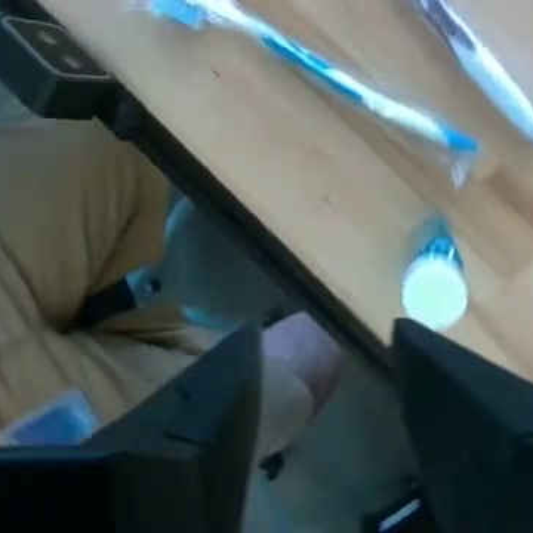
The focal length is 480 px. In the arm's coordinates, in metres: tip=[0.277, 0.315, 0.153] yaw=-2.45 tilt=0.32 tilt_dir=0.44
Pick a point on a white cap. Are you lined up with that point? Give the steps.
White cap: pixel (434, 282)
Where the gripper would land: (404, 216)
Gap right in the image: about 0.019 m
Gap up in the image: about -0.012 m
Image right, in the arm's axes = (cos(yaw), sin(yaw)) = (cos(-2.45), sin(-2.45)) = (-0.770, -0.638)
Image up, in the arm's axes = (-sin(yaw), cos(yaw)) = (0.638, -0.770)
Move = gap right * image right + gap up * image up = 0.019 * (-0.770, -0.638) + (-0.012) * (0.638, -0.770) = (-0.022, -0.003) m
New position = tip + move = (0.277, 0.315) + (-0.022, -0.003) = (0.255, 0.312) m
Length of the move = sqrt((-0.022)^2 + (-0.003)^2) = 0.022 m
Lined up (within 0.02 m)? 0.022 >= 0.02, so no
